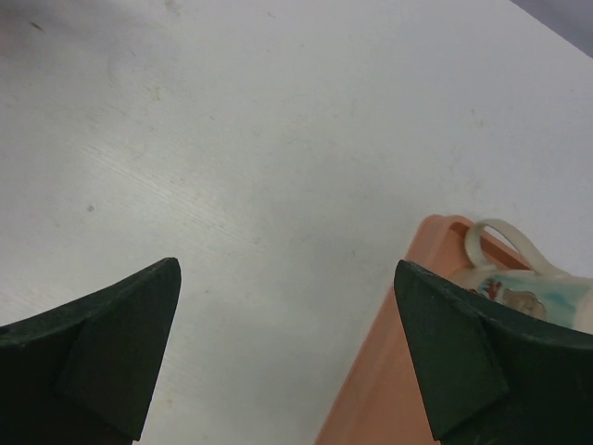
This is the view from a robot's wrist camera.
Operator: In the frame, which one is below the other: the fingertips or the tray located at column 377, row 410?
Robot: The tray located at column 377, row 410 appears below the fingertips in the frame.
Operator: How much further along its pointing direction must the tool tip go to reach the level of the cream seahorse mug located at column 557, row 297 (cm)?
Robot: 4.3cm forward.
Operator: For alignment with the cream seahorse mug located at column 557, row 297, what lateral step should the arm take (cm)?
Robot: 19.0cm right.
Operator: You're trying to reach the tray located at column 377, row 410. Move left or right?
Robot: Going by the photo, right.
